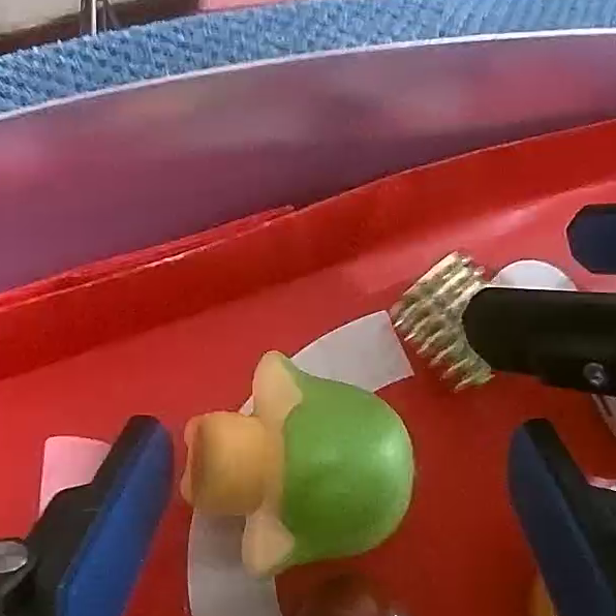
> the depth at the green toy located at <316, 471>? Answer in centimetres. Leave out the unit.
11.6
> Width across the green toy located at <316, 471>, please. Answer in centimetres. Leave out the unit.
3.7
